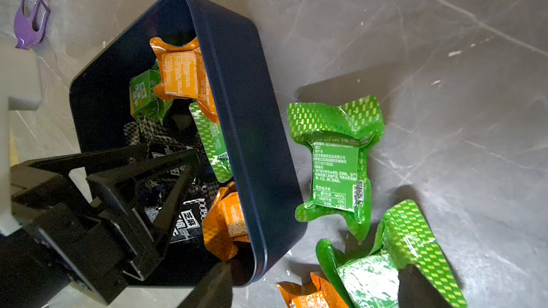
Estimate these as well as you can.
**To bring the green cookie packet located at (149,107) within the gripper's grasp, should the gripper travel toward the camera image's right side?
A: yes
B: no**
B: no

**Which way, left or right, should the green cookie packet located at (149,107) be pushed, as seen from the camera, to bring it to the middle of the picture?
A: right
B: left**
A: right

**Which side should I shove the orange packet located at (181,62) from, left or right, so it slides out of the frame across the closer side edge?
A: left
B: right**
B: right

